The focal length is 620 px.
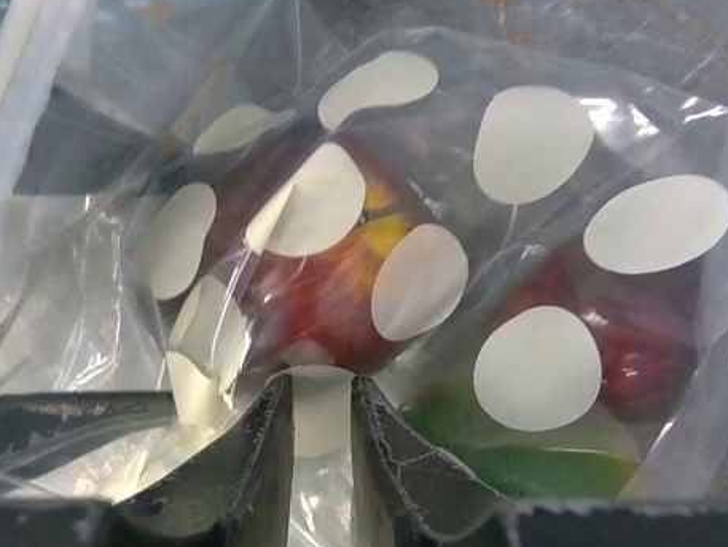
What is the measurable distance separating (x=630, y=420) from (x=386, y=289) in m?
0.061

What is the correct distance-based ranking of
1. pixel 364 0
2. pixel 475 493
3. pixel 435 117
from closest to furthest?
1. pixel 475 493
2. pixel 435 117
3. pixel 364 0

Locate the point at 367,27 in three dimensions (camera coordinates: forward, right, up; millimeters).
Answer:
(202, 1, 77)

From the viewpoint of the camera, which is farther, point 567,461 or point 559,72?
point 559,72

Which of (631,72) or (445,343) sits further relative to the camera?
(631,72)

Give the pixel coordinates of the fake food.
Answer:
(332, 289)

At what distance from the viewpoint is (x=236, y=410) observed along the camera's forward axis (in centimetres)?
14.3

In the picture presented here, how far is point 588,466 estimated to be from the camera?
137 millimetres

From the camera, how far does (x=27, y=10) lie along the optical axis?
10.8 cm

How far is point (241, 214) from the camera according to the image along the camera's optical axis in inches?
5.72

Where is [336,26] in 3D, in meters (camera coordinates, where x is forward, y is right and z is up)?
(0.205, -0.009, 0.079)

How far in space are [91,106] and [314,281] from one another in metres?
0.079

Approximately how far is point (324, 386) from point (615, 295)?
0.069 m

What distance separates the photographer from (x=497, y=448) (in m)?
0.136

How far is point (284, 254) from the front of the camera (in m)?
0.142

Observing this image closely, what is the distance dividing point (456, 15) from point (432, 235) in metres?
0.082

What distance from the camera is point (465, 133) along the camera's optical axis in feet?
0.526

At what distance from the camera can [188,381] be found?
14.0 centimetres
